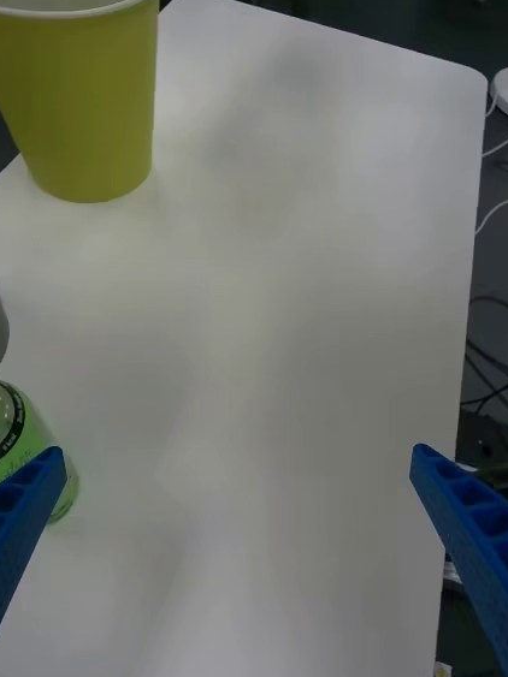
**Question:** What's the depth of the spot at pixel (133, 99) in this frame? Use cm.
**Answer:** 48.6 cm

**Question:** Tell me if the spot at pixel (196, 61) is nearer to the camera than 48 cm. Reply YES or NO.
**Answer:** NO

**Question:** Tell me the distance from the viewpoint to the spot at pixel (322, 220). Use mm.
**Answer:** 613 mm

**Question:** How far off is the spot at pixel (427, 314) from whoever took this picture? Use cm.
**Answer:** 55.7 cm

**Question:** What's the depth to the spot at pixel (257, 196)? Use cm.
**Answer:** 62.2 cm

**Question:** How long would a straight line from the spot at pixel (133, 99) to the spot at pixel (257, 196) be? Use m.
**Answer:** 0.199 m

